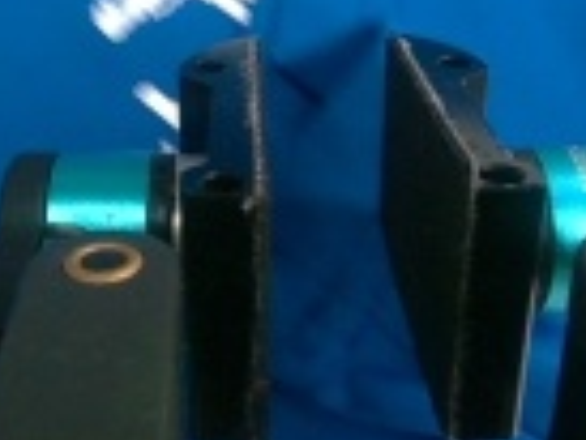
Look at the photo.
- distance from camera to point (x=566, y=113)?
- The camera is separated from point (x=566, y=113) by 5.5 in.
- depth of point (x=476, y=36)
- From the lens, point (x=476, y=36) is about 5.8 in away.
- Not the pixel distance, the real one: how far is point (x=481, y=378) from point (x=476, y=36)?
- In the real scene, point (x=481, y=378) and point (x=476, y=36) are separated by 2.9 in, point to point.
- Checking: how far is point (x=126, y=305) from my camera right now?
- Point (x=126, y=305) sits 2.6 in from the camera.
- What's the distance from my viewpoint to point (x=476, y=44)?
- The camera sees point (x=476, y=44) at a depth of 5.7 in.
